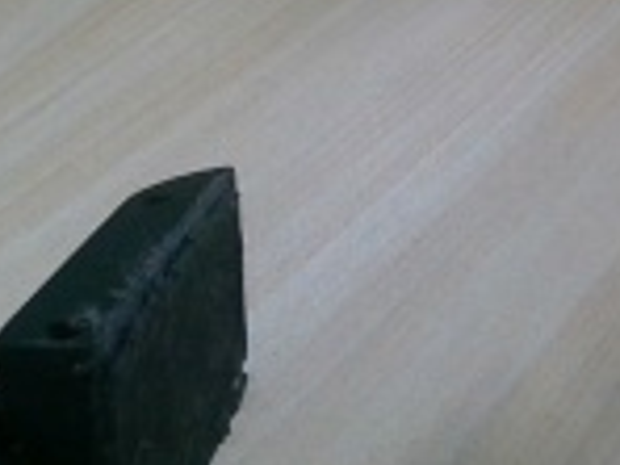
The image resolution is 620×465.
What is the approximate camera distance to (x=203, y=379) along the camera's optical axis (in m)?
0.09

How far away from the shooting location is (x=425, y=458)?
0.464ft

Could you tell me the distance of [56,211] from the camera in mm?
168

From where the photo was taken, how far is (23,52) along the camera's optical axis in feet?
0.62

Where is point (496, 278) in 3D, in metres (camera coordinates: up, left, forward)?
(-0.008, -0.033, 0.159)

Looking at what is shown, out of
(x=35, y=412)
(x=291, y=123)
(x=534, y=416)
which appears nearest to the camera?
(x=35, y=412)

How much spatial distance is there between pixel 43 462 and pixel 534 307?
0.10m

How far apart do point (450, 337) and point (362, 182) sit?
0.04 metres

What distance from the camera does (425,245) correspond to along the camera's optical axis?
16.3 cm

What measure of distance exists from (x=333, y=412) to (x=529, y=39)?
94 millimetres

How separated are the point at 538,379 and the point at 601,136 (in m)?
0.06

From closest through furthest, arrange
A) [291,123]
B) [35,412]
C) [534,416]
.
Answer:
[35,412], [534,416], [291,123]

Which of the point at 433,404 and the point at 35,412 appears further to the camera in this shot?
the point at 433,404

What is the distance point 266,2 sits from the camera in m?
0.20

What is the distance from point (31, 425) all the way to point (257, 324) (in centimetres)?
8.4

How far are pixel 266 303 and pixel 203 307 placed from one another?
6.7 centimetres

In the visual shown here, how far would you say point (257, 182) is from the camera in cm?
17.1

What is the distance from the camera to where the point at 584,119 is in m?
0.18

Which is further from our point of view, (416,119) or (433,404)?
(416,119)

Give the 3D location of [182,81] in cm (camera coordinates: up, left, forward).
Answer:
(3.0, 2.4, 18.5)

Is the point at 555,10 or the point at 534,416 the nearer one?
the point at 534,416

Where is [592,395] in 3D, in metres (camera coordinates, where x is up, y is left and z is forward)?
(-0.027, -0.047, 0.146)

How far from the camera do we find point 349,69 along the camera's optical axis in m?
0.19
